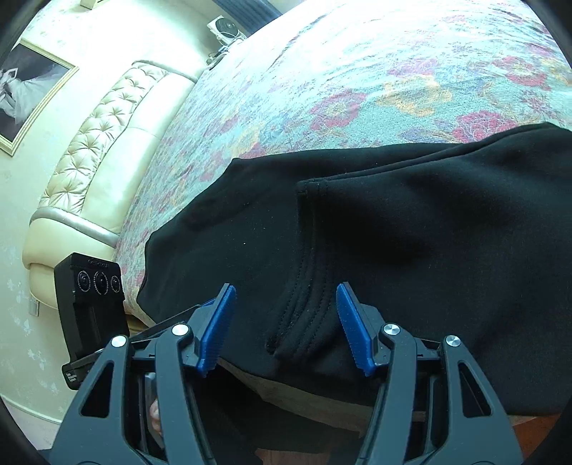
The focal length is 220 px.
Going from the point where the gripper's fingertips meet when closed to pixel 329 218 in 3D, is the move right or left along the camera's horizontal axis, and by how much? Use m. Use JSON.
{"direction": "right", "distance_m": 0.028}

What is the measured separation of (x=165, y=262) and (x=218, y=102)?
0.55 m

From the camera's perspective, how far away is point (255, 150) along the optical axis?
0.30 metres

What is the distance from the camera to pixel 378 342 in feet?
0.23

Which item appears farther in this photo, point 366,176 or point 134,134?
point 134,134

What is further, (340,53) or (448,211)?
(340,53)

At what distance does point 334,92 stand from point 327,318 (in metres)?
0.26

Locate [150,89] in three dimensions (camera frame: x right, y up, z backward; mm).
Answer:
(-957, 989, -1074)

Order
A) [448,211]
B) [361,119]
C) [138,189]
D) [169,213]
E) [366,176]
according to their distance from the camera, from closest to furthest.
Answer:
[448,211] < [366,176] < [361,119] < [169,213] < [138,189]

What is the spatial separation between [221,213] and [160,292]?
0.18 metres

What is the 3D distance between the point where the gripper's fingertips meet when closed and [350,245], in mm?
49

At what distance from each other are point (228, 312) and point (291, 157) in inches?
6.29

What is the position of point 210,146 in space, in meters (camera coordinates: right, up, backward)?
(-0.174, 0.191, -0.453)

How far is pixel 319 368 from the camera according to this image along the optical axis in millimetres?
118

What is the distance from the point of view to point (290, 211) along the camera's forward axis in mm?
195

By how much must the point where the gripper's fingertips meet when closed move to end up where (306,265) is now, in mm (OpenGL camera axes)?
(13, 11, -28)

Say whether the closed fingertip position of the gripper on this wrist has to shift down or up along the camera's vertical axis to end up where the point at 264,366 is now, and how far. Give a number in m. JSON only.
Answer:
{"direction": "down", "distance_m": 0.071}

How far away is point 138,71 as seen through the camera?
102.2 centimetres

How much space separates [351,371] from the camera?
0.11m

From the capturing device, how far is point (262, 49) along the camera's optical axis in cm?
59.9

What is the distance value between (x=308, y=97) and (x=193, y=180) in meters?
0.29

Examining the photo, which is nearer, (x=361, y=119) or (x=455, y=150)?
(x=455, y=150)

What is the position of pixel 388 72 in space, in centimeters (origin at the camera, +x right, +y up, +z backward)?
(12.6, 19.7, -19.9)

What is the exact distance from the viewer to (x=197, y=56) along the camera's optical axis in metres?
1.35

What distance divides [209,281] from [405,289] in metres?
0.20

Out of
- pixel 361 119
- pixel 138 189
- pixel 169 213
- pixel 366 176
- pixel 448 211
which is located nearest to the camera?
pixel 448 211

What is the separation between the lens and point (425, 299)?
0.318 ft
